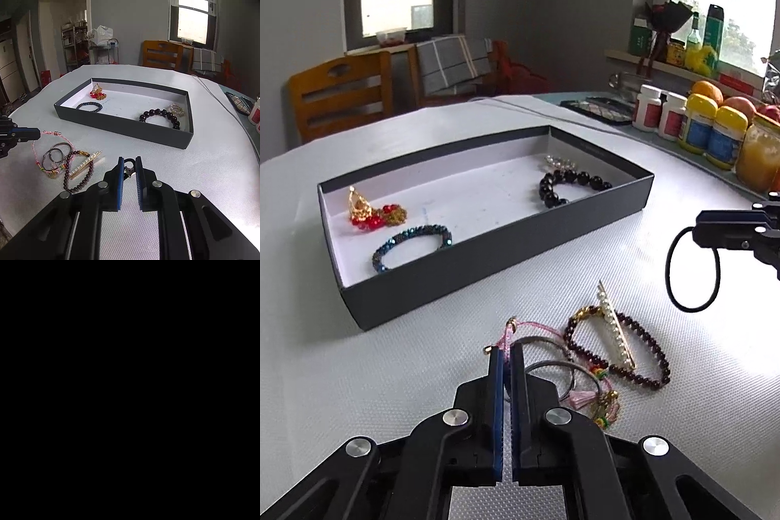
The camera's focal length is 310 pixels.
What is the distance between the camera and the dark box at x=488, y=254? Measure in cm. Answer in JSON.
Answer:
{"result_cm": 20.9}
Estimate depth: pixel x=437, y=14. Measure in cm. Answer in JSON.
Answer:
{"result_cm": 107.9}
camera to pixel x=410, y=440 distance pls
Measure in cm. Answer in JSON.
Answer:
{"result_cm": 6.3}
